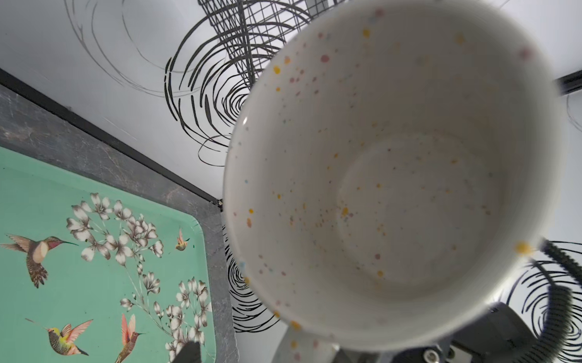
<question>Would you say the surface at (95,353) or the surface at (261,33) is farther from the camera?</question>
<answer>surface at (261,33)</answer>
